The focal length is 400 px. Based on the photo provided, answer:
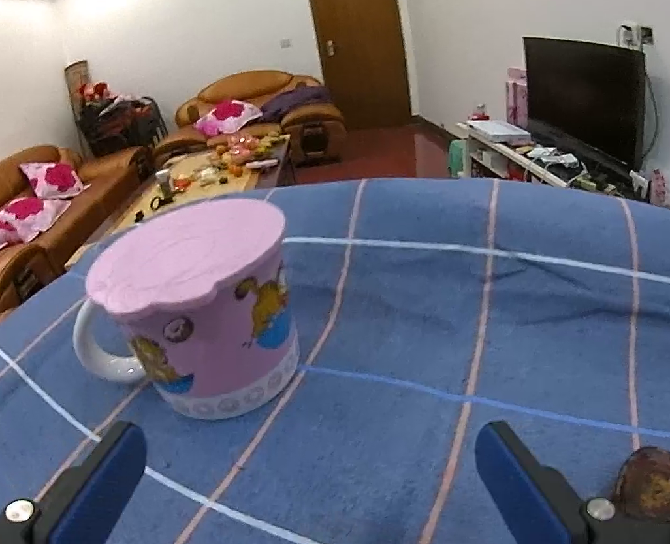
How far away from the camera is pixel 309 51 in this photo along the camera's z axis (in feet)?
11.918

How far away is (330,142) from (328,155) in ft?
0.378

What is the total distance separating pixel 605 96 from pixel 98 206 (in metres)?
2.742

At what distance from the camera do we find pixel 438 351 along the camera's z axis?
0.670ft

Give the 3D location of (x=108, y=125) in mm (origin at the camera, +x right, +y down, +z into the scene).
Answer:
(-2098, -1440, 3166)

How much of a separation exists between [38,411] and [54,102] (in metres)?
4.394

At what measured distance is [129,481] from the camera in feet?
0.269

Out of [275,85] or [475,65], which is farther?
[275,85]

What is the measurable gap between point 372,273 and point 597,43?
5.113ft

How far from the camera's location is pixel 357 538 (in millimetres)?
125

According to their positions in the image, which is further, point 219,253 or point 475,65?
point 475,65

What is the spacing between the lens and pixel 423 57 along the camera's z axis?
11.396 feet

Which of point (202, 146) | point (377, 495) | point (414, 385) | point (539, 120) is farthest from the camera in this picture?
point (202, 146)

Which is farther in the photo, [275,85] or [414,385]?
[275,85]

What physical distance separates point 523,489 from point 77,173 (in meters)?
3.590

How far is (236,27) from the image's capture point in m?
3.397

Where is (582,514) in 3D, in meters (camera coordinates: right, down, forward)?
(0.053, 0.048, 0.060)

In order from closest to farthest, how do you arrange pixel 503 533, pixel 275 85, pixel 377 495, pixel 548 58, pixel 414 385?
pixel 503 533 → pixel 377 495 → pixel 414 385 → pixel 548 58 → pixel 275 85

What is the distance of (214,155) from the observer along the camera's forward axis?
188.9 cm

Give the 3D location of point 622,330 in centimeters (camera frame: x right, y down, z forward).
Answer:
(15.9, 2.8, 17.8)

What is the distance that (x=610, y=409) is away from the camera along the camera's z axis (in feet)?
0.508

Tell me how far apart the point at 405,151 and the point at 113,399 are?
344.3cm

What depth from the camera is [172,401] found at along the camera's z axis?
18.6 centimetres
